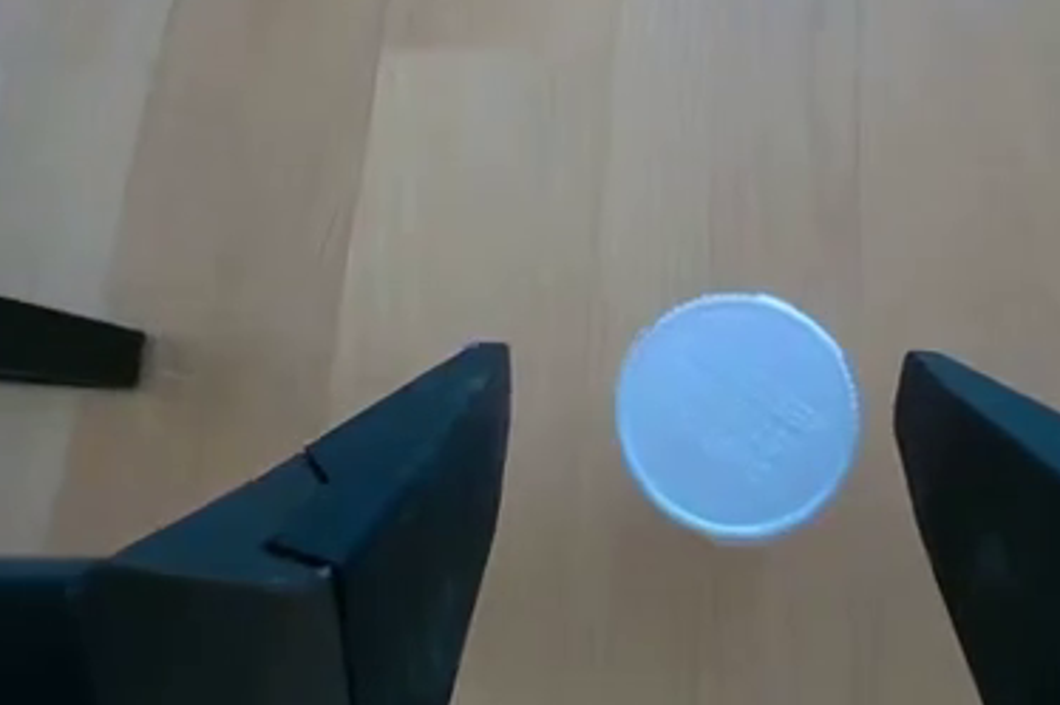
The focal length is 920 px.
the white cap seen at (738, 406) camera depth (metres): 0.098
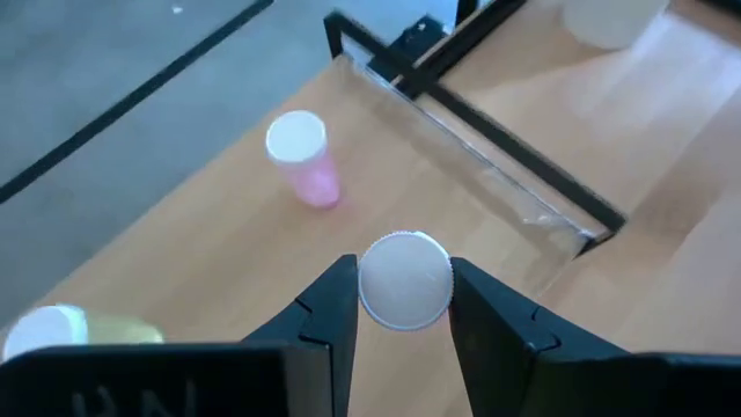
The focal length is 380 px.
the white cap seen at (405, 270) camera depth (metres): 0.102
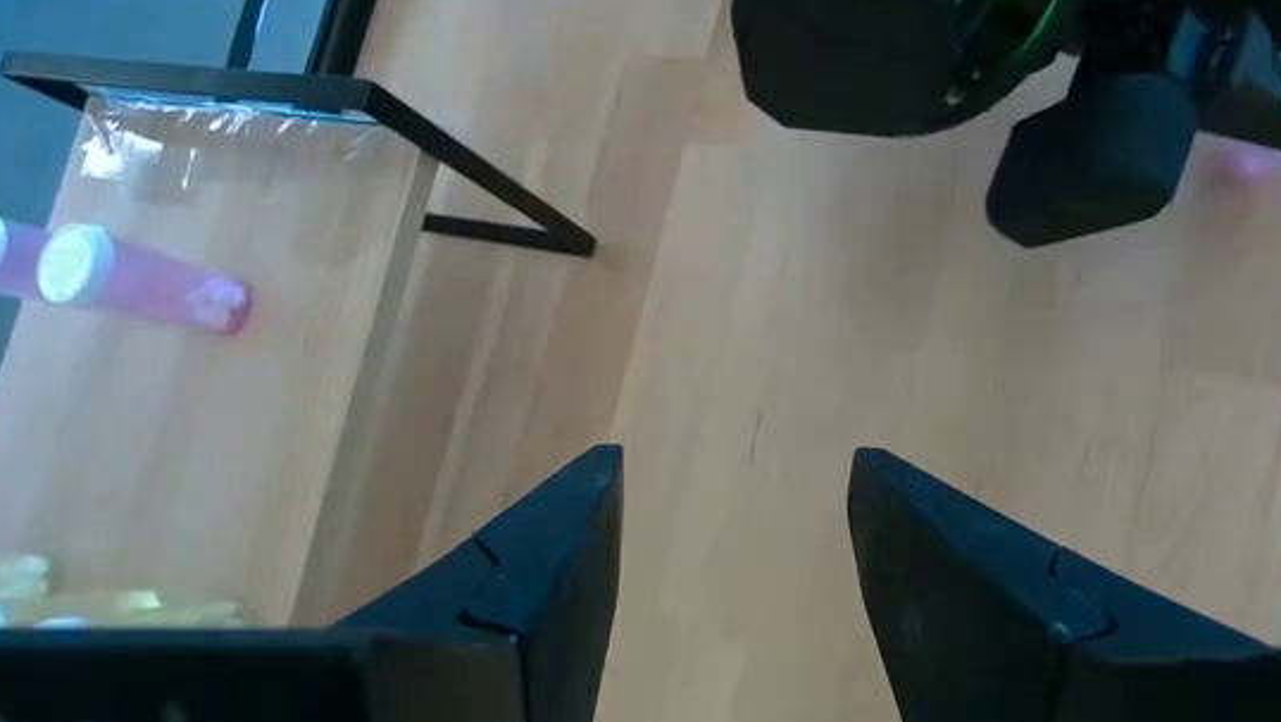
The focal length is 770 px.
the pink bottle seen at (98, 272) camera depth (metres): 0.242
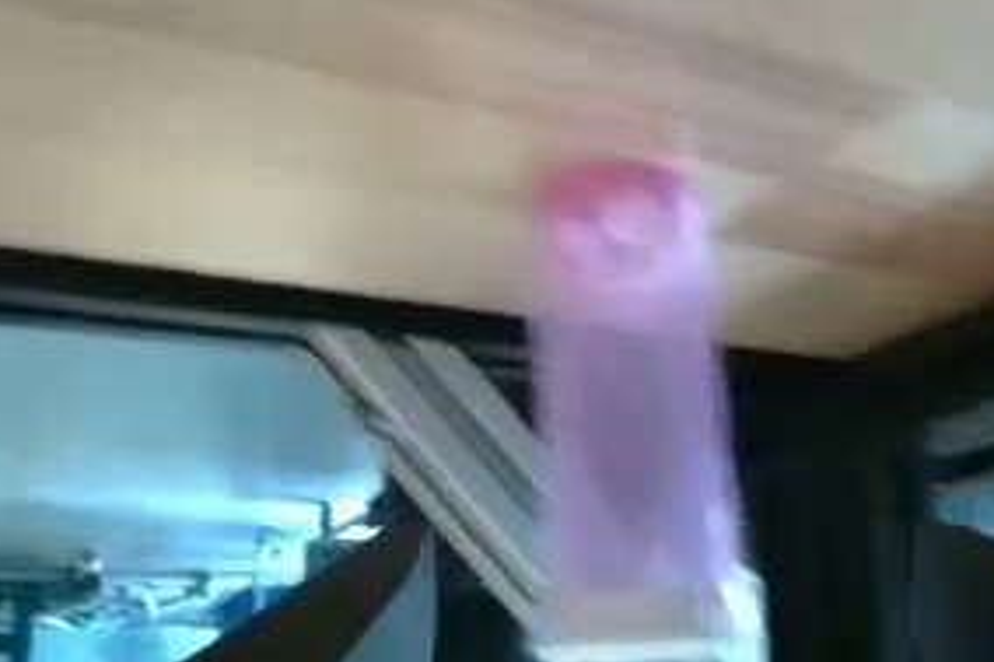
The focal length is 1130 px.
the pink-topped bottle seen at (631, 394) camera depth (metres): 0.144
